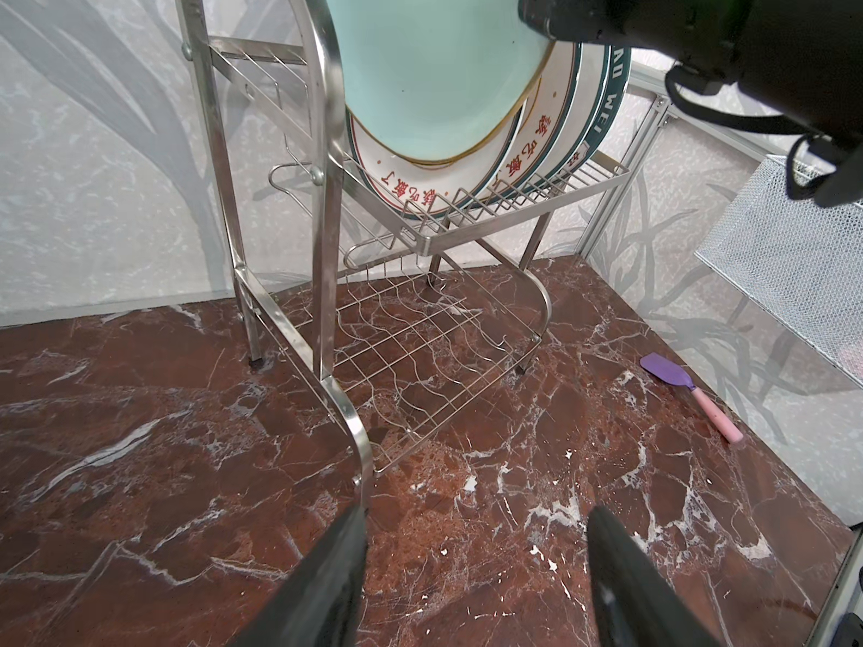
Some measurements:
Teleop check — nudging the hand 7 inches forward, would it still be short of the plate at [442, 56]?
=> Yes
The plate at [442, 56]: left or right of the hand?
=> Left
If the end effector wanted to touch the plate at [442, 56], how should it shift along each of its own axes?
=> Left 0.9 inches, up 4.8 inches and forward 8.5 inches
